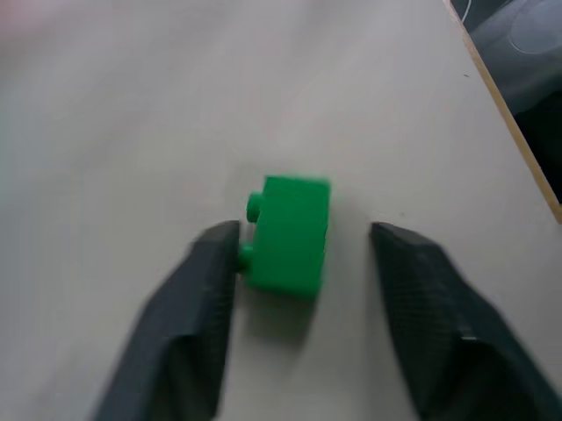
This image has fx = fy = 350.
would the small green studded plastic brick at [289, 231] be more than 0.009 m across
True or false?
True.
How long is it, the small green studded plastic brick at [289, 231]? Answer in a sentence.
The object referred to as the small green studded plastic brick at [289, 231] is roughly 0.034 m long.
